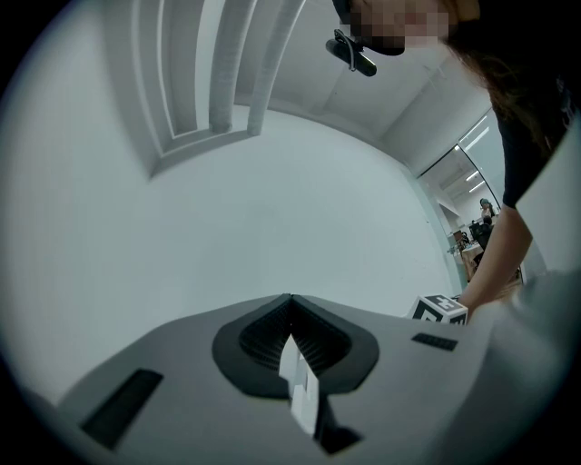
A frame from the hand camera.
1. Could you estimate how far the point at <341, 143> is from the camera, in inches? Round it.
45 in.
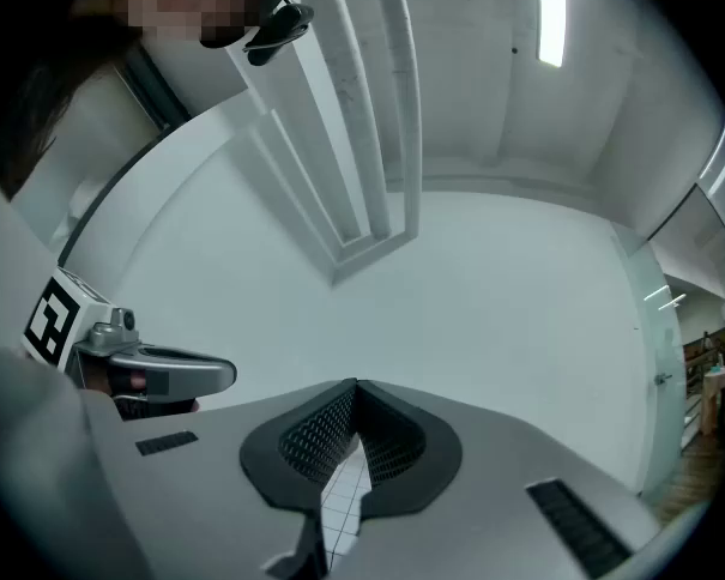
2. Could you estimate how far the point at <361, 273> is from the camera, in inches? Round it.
46 in.
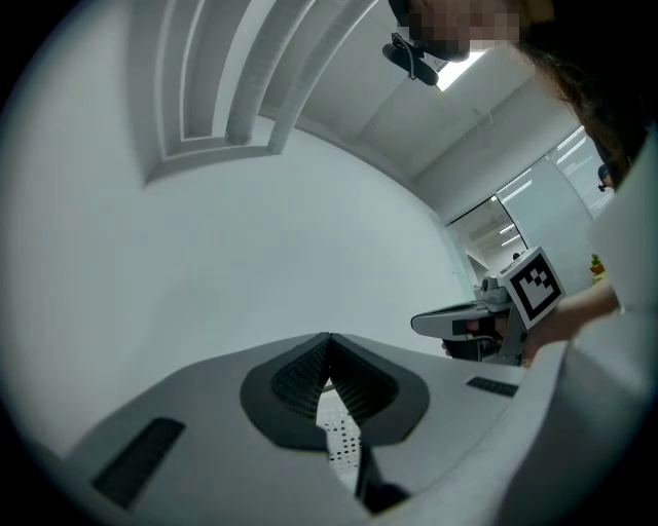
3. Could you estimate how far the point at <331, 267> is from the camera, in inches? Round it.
24 in.
